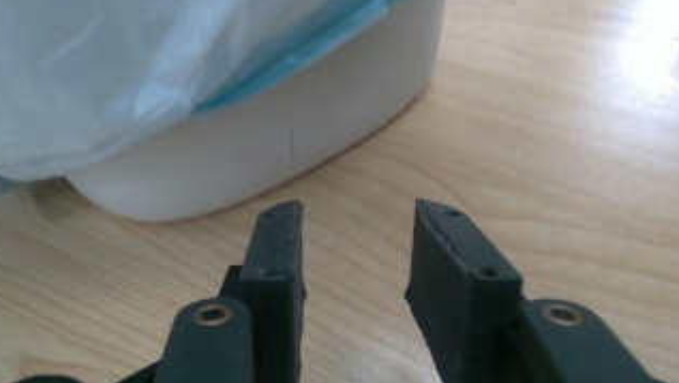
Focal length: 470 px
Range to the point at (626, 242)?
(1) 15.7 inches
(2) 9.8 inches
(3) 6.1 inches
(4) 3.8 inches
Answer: 3
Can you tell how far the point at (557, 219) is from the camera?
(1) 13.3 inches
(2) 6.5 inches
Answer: 2
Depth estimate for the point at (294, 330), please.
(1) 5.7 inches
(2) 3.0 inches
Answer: 2
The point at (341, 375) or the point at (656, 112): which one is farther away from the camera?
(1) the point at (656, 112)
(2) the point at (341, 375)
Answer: 1
